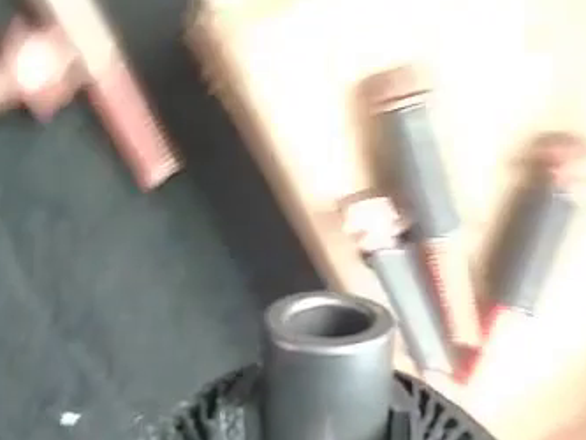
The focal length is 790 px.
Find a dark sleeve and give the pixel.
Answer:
(326, 419)

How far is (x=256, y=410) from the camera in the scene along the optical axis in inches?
4.77

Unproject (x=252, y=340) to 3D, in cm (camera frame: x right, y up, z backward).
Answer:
(-1.2, -3.4, -22.6)

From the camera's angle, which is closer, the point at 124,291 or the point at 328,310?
the point at 328,310

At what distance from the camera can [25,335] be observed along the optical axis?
0.21 metres

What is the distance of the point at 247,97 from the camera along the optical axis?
194mm

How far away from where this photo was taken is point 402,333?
22.4 cm

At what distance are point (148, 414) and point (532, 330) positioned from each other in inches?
4.63

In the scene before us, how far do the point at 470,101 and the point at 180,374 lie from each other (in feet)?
0.38

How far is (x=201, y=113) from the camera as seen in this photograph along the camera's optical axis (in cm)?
21.9

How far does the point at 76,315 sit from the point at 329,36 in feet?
0.33

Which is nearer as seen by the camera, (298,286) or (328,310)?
(328,310)

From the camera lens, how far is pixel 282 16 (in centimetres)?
21.6

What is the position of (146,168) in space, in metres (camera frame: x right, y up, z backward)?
(-0.037, 0.013, -0.211)

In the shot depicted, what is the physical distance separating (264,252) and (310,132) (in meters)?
0.04

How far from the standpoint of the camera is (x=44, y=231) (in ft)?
0.70

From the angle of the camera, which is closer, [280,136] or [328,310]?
[328,310]

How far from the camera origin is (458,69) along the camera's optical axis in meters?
0.23
